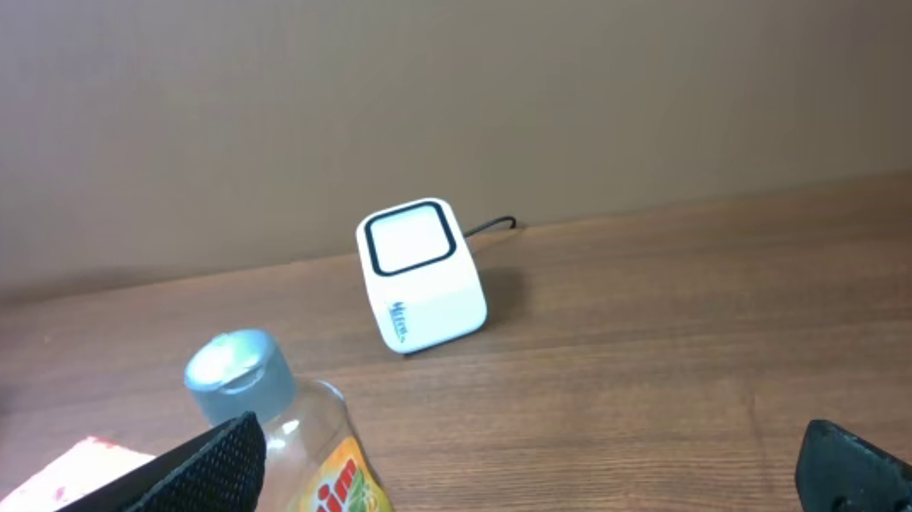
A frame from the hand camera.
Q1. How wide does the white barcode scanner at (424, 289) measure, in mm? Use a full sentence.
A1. Width-wise, the white barcode scanner at (424, 289) comes in at 87 mm.

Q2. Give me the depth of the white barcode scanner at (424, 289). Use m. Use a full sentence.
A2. Seen from the camera, the white barcode scanner at (424, 289) lies at a depth of 0.447 m.

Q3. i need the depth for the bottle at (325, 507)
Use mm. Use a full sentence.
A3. The camera is separated from the bottle at (325, 507) by 207 mm.

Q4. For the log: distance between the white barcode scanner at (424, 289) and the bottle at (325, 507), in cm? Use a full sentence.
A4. Taking depth into account, the white barcode scanner at (424, 289) and the bottle at (325, 507) are 24.8 cm apart.

